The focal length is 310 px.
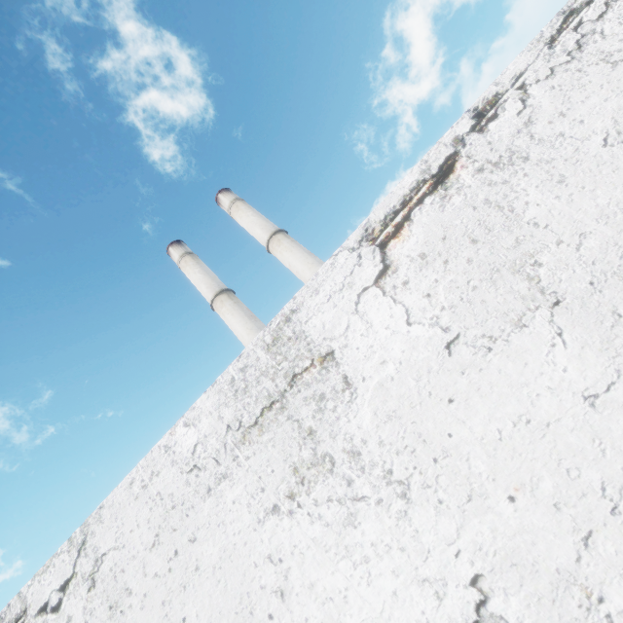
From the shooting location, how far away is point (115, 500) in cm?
200

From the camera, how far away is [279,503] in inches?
66.4

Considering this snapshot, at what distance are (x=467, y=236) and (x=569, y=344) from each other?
747 mm

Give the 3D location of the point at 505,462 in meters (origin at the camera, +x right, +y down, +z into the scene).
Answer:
(0.89, 0.70, 1.43)

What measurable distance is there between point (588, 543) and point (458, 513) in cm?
48

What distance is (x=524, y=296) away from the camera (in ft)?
5.30

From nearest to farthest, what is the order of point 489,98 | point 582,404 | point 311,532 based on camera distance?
1. point 582,404
2. point 311,532
3. point 489,98

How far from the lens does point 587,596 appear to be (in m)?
1.22

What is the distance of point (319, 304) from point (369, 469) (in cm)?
97

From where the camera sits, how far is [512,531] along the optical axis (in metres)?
1.35

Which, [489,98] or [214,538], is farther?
[489,98]

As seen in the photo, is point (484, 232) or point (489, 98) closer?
point (484, 232)

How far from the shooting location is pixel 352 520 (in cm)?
155

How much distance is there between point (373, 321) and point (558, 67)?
1.97 meters

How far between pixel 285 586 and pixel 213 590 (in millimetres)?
419

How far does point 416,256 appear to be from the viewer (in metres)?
1.86

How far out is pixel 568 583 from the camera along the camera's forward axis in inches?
49.3

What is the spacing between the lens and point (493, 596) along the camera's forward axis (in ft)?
4.30

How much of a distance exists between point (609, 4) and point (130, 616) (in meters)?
4.66

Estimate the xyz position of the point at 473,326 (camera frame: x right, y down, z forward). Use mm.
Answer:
(857, 80, 1647)

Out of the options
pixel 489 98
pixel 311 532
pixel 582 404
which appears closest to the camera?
pixel 582 404

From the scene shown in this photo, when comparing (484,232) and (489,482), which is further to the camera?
(484,232)

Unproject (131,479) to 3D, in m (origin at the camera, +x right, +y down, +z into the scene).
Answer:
(-1.16, 1.08, 2.01)
